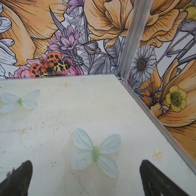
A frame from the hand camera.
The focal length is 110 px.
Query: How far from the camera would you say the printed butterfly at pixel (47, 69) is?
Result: It's 41.1 centimeters away.
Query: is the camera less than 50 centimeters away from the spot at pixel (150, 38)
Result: yes
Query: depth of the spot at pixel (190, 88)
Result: Close to 28.1 centimeters.
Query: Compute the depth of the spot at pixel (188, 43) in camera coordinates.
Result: That's 28.1 centimeters.
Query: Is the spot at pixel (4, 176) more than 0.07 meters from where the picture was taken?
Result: yes
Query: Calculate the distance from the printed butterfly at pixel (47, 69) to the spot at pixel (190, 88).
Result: I'd say 43.7 centimeters.
